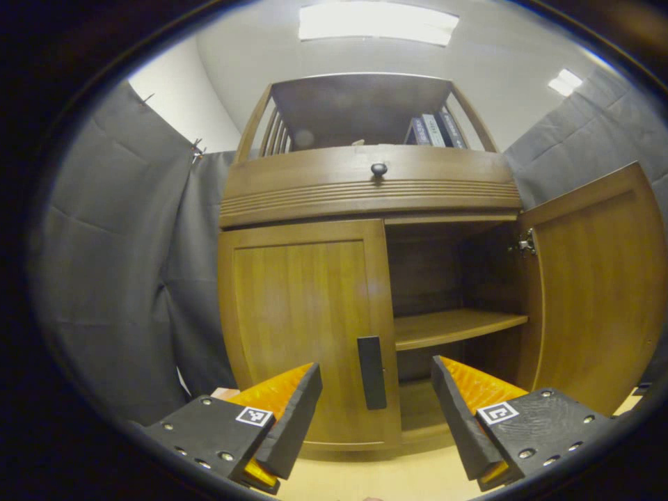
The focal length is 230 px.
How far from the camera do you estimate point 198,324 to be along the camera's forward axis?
903mm

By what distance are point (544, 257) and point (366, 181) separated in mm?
380

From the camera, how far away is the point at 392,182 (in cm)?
39.9

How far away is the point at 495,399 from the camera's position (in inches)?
2.58

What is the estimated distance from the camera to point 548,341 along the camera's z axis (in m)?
0.227

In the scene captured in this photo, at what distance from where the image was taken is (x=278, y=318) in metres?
0.360

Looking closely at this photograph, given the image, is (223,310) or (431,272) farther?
(431,272)

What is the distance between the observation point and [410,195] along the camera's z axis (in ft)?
1.285

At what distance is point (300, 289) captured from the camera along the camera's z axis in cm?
36.9

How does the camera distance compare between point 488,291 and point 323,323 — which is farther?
point 488,291

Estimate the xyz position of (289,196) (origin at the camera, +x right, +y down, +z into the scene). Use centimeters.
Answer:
(-8.8, -11.7, 41.3)

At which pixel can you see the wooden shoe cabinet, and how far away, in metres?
(374,195), 0.397 metres

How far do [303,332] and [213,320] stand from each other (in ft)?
2.690

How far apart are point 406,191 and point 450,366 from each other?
35.9cm

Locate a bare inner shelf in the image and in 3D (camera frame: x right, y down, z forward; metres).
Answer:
(456,326), at (0.245, 0.179, 0.379)

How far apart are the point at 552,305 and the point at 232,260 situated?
0.589m

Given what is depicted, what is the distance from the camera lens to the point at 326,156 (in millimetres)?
427

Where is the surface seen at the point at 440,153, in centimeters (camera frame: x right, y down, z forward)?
(22.3, -24.6, 40.3)

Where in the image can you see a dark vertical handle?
[371,372]

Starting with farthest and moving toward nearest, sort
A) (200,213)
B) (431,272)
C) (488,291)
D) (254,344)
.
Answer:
(200,213), (431,272), (488,291), (254,344)

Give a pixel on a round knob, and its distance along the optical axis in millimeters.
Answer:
(378, 168), 391 millimeters
